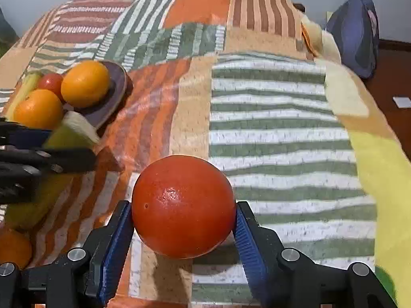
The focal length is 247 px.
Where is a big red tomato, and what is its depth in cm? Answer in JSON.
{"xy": [185, 205], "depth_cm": 9.6}
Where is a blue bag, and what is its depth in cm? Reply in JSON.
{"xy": [354, 32], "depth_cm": 89.2}
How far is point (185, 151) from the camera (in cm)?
20.8
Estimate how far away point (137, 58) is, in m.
0.360
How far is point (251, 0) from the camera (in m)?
0.396
